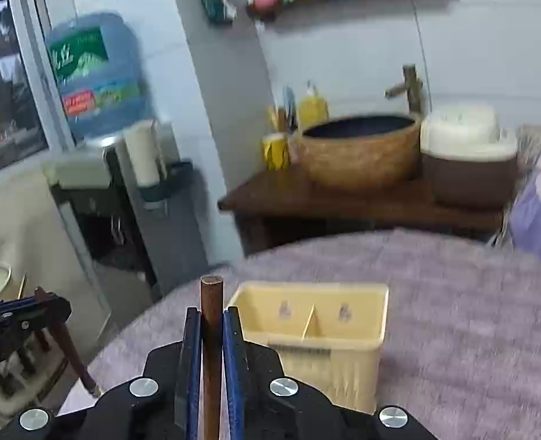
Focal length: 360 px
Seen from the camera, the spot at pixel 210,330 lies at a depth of 11.3 cm.
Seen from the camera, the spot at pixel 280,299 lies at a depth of 34.1 cm.
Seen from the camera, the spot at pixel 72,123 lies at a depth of 95.2 cm.
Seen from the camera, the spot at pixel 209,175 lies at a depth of 111.5 cm.
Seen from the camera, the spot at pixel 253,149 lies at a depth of 121.6 cm.
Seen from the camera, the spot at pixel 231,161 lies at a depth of 111.8 cm.
